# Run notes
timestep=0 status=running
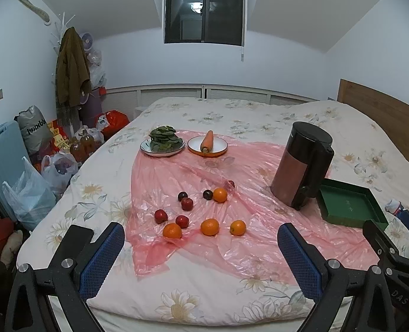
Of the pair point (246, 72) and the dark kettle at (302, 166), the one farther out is point (246, 72).
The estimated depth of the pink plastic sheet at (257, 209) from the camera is 476 millimetres.
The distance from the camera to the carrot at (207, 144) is 725 millimetres.
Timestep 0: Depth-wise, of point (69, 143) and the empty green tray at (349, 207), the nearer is the empty green tray at (349, 207).
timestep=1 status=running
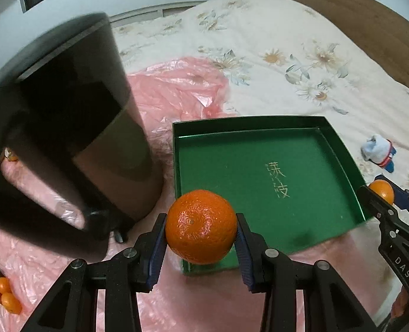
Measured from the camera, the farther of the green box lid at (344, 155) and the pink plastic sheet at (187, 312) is the green box lid.
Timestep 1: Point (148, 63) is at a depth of 473 millimetres.
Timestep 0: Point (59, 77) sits 1144 millimetres from the camera.
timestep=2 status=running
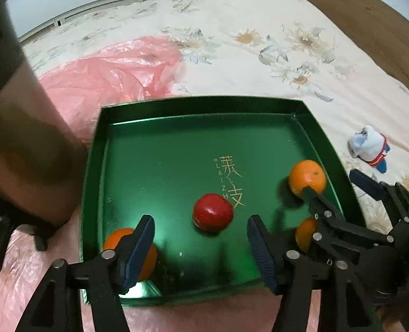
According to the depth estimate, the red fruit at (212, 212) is 143 millimetres from the camera.
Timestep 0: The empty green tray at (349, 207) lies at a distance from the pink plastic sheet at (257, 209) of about 374 millimetres.
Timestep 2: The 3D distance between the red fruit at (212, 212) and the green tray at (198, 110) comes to 147 millimetres.
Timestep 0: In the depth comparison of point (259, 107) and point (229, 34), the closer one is point (259, 107).
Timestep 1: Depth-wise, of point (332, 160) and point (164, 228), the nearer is point (164, 228).
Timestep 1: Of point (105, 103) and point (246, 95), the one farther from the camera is point (246, 95).
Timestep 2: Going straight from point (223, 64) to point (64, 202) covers 359 millimetres.
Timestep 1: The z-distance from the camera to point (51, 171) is 97 millimetres.
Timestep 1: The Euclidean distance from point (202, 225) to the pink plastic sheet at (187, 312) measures 137 millimetres.
